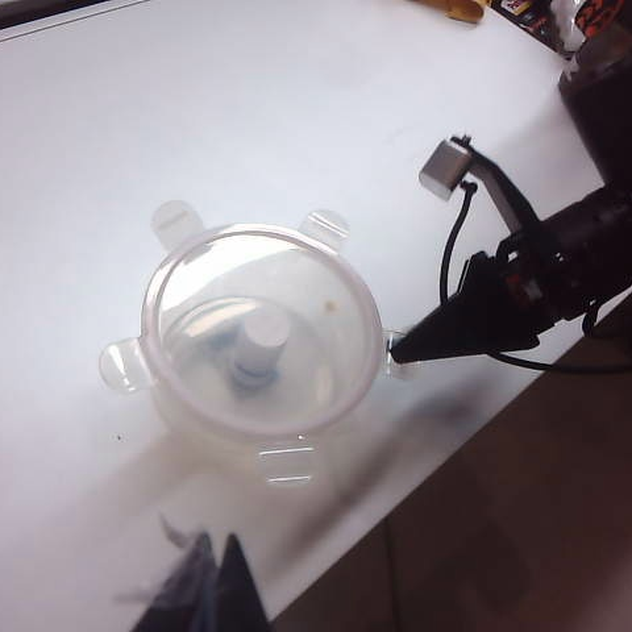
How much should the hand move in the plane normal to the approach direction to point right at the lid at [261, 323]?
Left: 4 millimeters; down: 118 millimeters.
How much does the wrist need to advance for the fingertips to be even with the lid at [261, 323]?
284 millimeters.
